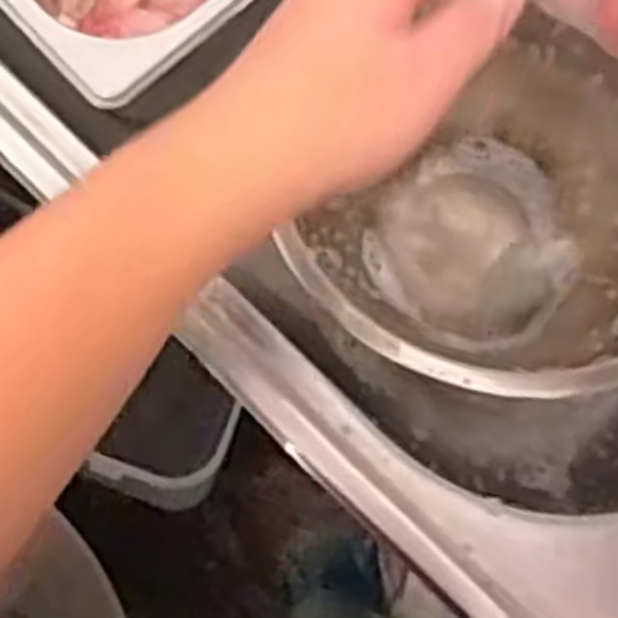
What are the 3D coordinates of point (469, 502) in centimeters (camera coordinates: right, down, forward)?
(5.9, 7.1, 41.8)

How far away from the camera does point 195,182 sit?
0.996 ft

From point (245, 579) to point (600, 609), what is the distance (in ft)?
1.78

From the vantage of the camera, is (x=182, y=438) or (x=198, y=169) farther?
(x=182, y=438)

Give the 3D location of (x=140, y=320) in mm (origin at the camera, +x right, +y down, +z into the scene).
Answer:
(-51, 3, 316)

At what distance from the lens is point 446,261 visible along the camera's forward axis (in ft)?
1.88

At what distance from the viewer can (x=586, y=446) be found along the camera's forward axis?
52.7 cm

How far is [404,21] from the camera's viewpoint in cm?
31.2

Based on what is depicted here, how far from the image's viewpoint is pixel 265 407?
0.42 m

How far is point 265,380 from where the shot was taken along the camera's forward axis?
0.42 m

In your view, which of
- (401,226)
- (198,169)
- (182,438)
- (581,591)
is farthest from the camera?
(182,438)

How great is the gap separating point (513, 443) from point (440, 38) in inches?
10.50

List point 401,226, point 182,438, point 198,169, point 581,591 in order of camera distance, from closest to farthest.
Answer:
point 198,169 < point 581,591 < point 401,226 < point 182,438

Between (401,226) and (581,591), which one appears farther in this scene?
(401,226)

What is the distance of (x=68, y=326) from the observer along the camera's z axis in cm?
30.2

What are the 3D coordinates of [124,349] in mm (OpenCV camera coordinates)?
(-56, 12, 319)

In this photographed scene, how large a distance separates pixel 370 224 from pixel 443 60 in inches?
10.29

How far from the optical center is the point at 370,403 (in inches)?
21.08

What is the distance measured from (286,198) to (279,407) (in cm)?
13.0

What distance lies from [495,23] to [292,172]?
0.259 feet

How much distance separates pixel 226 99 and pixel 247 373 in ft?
0.47

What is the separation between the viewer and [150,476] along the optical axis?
31.25 inches

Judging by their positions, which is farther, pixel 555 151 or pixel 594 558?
pixel 555 151
